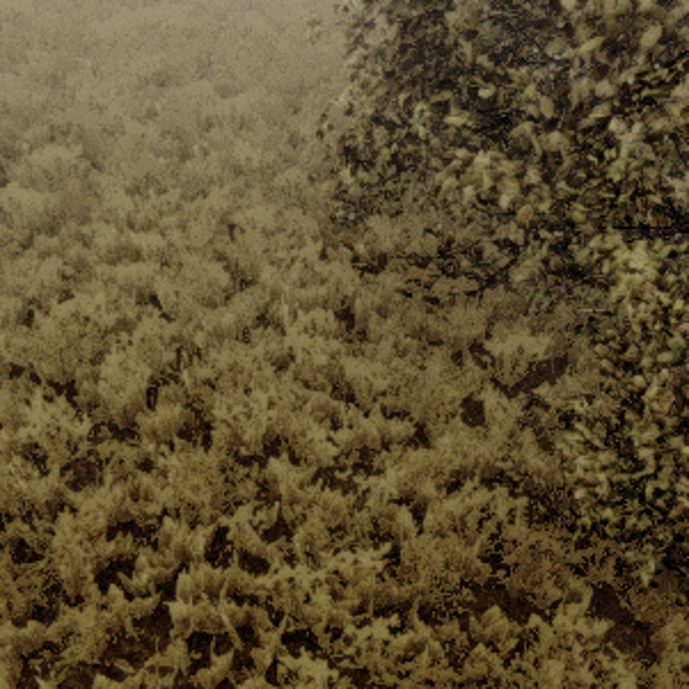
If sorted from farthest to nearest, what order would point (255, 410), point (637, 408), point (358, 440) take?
point (358, 440), point (255, 410), point (637, 408)

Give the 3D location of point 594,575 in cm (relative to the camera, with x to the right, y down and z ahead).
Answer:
(194, 182, 565)

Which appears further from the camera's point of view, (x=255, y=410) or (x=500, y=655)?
(x=255, y=410)

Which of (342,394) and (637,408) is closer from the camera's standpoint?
(637,408)

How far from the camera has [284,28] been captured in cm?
1457

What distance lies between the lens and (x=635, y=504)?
13.4ft

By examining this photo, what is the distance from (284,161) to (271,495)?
19.0 feet

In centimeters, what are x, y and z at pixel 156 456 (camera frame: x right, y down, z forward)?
(-162, 98, 619)

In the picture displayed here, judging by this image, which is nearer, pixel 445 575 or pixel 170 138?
pixel 445 575

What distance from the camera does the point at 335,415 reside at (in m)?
6.79

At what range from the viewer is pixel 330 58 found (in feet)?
41.3

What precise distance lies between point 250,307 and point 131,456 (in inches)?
87.2

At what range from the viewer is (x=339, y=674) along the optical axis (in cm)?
492

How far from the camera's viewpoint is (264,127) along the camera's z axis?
32.9 feet

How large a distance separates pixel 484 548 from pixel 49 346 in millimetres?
4175

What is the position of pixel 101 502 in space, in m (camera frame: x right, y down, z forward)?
(-1.83, 1.20, 5.39)

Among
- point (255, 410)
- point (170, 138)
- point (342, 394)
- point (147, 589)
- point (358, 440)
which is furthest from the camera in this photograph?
point (170, 138)

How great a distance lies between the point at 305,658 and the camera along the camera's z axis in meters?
4.53

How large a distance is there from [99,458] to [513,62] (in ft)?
14.8

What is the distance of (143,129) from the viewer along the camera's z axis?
1007 cm

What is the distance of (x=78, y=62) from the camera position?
11936 millimetres

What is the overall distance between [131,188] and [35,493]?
499 cm

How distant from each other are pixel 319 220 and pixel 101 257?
259 cm
